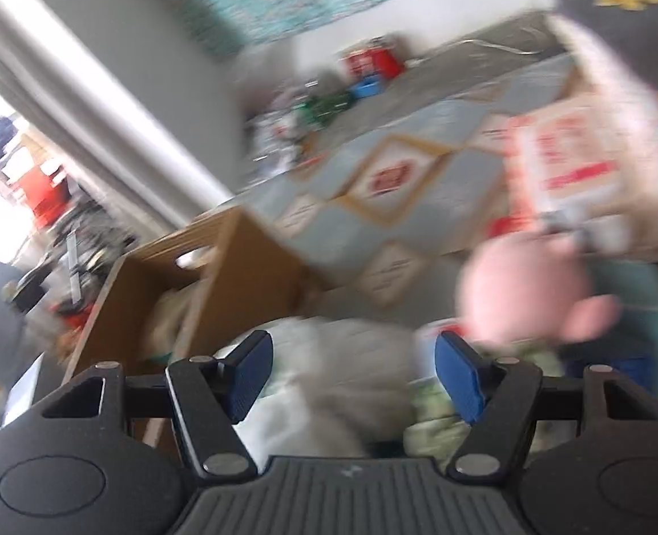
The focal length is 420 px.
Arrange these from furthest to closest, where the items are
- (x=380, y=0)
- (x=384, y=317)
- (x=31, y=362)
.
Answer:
(x=31, y=362) → (x=380, y=0) → (x=384, y=317)

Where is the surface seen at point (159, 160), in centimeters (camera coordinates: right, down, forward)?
(-72.7, -44.7, 168.8)

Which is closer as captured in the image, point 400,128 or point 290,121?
point 400,128

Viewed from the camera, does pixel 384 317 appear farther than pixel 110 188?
No

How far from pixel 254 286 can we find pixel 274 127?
153.1 cm

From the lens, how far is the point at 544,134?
1.119ft

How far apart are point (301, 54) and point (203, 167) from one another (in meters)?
0.695

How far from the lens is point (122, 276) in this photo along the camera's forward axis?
0.619 meters

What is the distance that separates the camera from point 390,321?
1.343 ft

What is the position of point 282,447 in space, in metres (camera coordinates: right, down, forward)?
(-0.031, 0.117, 0.259)

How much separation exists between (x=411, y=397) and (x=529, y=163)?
0.731ft

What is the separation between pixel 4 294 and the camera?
1983mm

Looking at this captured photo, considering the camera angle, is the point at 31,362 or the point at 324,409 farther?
the point at 31,362

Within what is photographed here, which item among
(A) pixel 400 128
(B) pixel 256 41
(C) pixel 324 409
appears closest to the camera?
(C) pixel 324 409

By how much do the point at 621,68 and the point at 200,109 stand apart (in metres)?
1.760

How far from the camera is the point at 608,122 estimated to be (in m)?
0.295

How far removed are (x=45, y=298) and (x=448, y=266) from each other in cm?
257.5

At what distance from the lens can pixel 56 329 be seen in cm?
222.3

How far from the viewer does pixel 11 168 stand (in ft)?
7.064

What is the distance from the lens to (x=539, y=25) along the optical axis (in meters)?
1.341

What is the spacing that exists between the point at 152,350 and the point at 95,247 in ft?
5.171

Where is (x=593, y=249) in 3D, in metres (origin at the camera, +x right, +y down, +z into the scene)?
(0.172, -0.010, 0.241)

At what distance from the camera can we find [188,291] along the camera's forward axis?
60.2 cm
